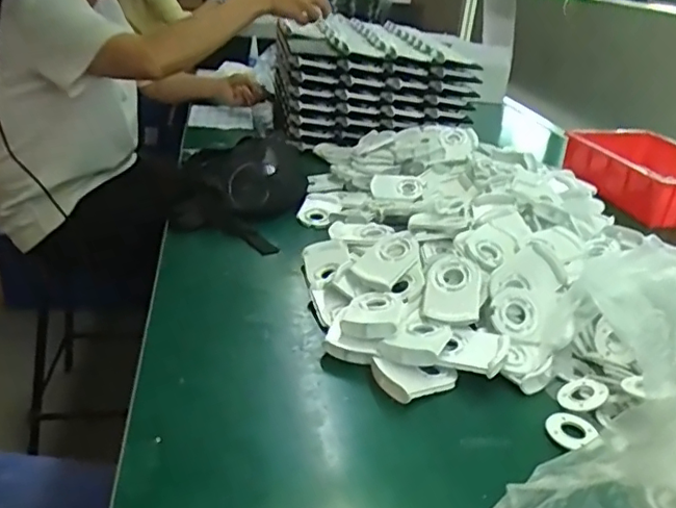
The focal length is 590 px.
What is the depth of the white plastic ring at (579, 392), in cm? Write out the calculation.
Opposite edges: (556, 394), (609, 394)
Physical size ≈ 5.0 cm
Size in pixels = 609 − 556 = 53 px
Distance = focal length × physical size ÷ size in pixels = 590 × 5.0 ÷ 53 = 55.7 cm
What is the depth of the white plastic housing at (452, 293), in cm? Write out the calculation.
Opposite edges: (452, 254), (452, 324)
Physical size ≈ 7.5 cm
Size in pixels = 324 − 254 = 70 px
Distance = focal length × physical size ÷ size in pixels = 590 × 7.5 ÷ 70 = 63.2 cm
